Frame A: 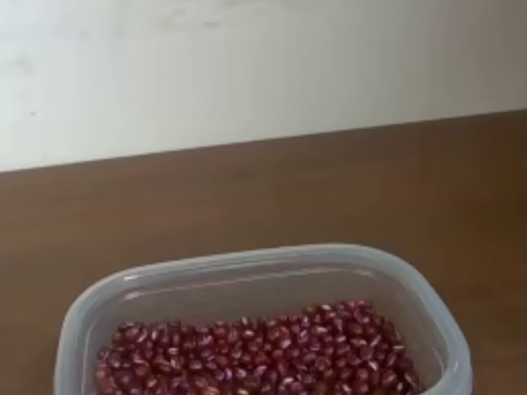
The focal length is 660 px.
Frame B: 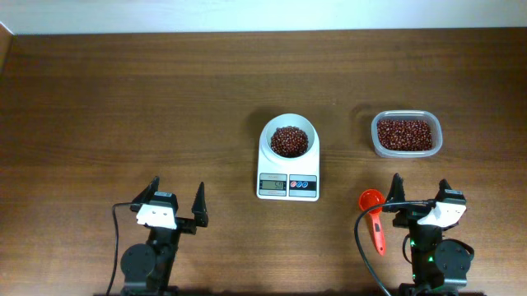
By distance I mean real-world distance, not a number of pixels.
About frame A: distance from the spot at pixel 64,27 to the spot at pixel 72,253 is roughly 21 cm
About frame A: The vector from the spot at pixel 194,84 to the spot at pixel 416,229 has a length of 24 cm.
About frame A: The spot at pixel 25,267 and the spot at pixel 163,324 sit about 19 cm from each other.
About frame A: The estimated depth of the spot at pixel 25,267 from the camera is 46 cm.
